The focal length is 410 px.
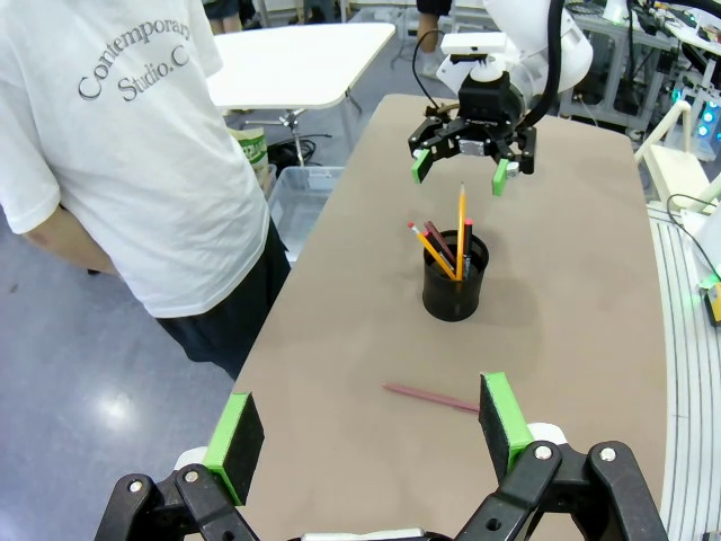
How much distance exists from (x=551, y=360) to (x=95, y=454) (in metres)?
1.793

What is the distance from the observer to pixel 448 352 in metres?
0.537

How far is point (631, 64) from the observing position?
1778 mm

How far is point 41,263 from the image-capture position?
2.115 metres

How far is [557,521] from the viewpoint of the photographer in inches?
15.25

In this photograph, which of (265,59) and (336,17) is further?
(336,17)

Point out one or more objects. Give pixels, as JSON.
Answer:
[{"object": "yellow-orange pencil", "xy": [461, 220]}]

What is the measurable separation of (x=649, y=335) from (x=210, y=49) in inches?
34.42

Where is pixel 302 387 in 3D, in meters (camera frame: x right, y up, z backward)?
(-0.081, -0.143, -0.530)

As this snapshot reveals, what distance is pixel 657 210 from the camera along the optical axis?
815mm

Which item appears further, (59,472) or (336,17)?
(336,17)

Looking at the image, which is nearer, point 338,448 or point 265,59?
point 338,448

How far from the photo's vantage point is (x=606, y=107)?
2.025 meters

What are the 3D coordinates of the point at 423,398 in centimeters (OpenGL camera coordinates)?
(7.7, -15.1, -50.4)

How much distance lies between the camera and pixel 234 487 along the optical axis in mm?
109

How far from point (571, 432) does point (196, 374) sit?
1509mm

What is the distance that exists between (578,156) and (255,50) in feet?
3.617

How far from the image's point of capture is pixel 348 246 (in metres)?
0.662
